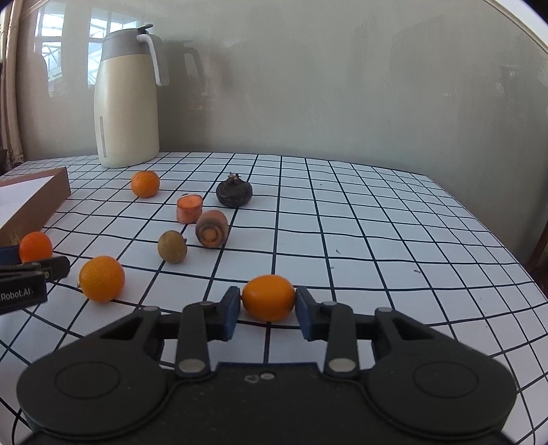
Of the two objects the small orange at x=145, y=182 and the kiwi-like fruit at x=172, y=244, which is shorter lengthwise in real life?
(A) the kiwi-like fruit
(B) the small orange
(A) the kiwi-like fruit
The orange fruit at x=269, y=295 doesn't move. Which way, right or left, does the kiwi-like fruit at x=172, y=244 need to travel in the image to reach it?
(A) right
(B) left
(A) right
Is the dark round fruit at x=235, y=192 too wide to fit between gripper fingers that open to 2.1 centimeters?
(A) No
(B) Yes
(B) Yes
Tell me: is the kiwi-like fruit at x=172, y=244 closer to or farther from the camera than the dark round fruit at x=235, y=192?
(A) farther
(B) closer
(B) closer
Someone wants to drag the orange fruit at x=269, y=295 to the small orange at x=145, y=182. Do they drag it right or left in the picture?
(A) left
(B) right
(A) left
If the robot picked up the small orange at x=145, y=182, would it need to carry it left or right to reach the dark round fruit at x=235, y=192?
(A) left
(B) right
(B) right
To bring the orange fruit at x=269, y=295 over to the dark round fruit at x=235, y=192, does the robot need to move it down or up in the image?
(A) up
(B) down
(A) up
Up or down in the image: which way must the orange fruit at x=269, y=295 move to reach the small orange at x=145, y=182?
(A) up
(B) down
(A) up
